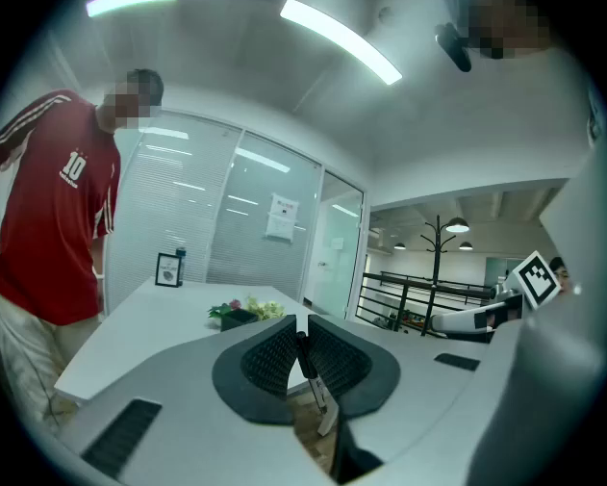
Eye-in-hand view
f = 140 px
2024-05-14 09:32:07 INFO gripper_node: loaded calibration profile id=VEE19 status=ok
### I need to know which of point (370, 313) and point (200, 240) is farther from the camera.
Point (370, 313)

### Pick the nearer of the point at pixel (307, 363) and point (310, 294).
The point at pixel (307, 363)

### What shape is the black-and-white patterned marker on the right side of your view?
Square

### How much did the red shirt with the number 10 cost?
I can't tell the shirt's price from the photo.

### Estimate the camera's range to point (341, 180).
2.14 m

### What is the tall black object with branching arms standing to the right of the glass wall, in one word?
Rack

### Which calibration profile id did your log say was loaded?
VEE19

